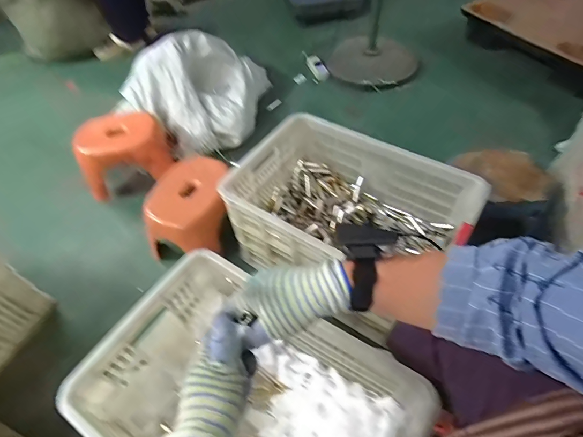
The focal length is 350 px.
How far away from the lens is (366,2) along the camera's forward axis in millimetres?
1712

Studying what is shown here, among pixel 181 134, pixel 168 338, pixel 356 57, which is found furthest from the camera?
pixel 356 57

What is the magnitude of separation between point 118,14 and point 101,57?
0.252 meters

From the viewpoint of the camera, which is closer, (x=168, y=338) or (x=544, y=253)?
(x=544, y=253)

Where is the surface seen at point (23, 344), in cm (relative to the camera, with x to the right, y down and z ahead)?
(-68.1, 32.0, 88.3)

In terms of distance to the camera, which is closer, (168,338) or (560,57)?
(168,338)

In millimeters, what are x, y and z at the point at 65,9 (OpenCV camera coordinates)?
(-1037, -961, 1593)

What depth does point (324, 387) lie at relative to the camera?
733 mm

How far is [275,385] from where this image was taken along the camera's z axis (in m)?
0.758

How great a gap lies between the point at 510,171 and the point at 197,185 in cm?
85.1

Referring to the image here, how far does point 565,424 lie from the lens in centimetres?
37.2

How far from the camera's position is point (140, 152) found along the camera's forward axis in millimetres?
1110

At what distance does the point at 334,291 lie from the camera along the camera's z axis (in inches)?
14.97

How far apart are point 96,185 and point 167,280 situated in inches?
24.00

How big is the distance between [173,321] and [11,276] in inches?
17.38

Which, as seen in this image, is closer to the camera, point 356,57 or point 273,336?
point 273,336

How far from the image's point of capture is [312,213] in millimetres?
963

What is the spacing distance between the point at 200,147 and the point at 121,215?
350 mm

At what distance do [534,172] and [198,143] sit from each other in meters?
1.017

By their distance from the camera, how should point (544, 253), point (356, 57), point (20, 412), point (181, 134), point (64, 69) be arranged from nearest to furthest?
point (544, 253), point (20, 412), point (181, 134), point (356, 57), point (64, 69)

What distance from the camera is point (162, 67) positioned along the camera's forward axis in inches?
48.50

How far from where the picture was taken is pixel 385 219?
95.6 centimetres

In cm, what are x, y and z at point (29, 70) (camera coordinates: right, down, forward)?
(-138.9, -78.6, 184.1)
